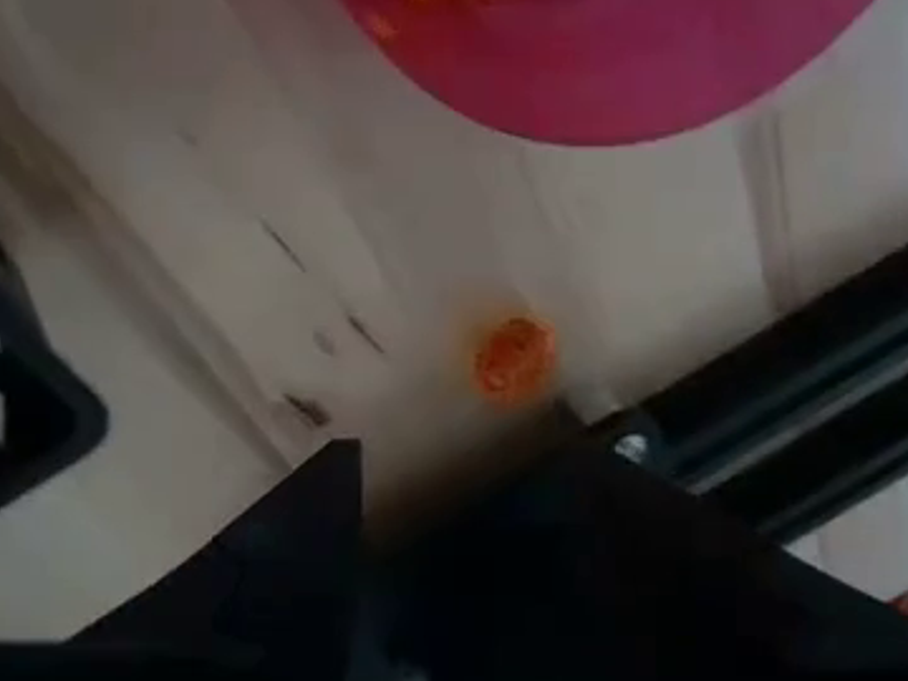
Q: Work out how far left or right the black frame rail located at 878,349 is from the claw. I need it in inches.
A: Right 5.1 inches.
Q: how far forward must the claw go to be level with the black frame rail located at 878,349
I need it in inches.
A: About 4.6 inches.
